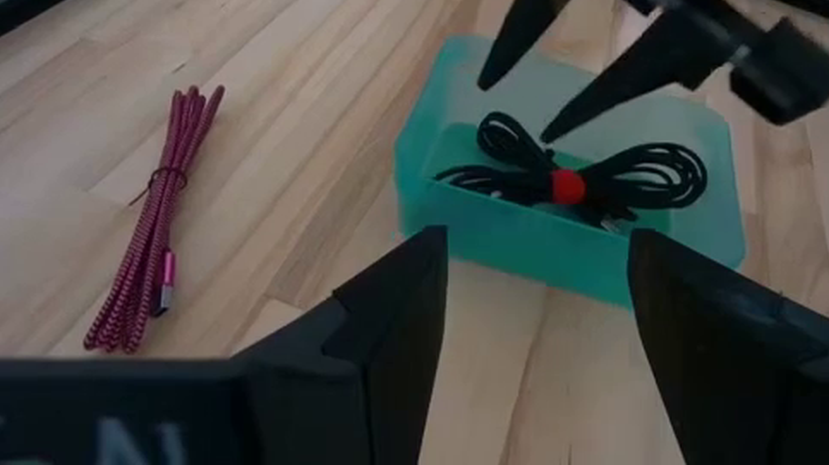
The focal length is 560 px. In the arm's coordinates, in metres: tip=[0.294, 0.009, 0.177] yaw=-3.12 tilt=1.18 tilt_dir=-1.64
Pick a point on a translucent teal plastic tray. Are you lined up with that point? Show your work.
Translucent teal plastic tray: pixel (527, 241)
Spot straight below the gripper: below the image
Gap right in the image ~ 0.036 m
Gap up in the image ~ 0.116 m
Image right, in the arm's axes = (cos(yaw), sin(yaw)) = (cos(-3.12), sin(-3.12)) = (-1.000, -0.022)
Image up, in the arm's axes = (-sin(yaw), cos(yaw)) = (0.022, -1.000)
Move = gap right * image right + gap up * image up = 0.036 * (-1.000, -0.022) + 0.116 * (0.022, -1.000) = (-0.033, -0.117) m
Goal = tip + move = (0.294, 0.009) + (-0.033, -0.117) = (0.261, -0.108) m
Length of the move = sqrt((-0.033)**2 + (-0.117)**2) = 0.122 m
Lined up (within 0.02 m)? 0.122 >= 0.02, so no
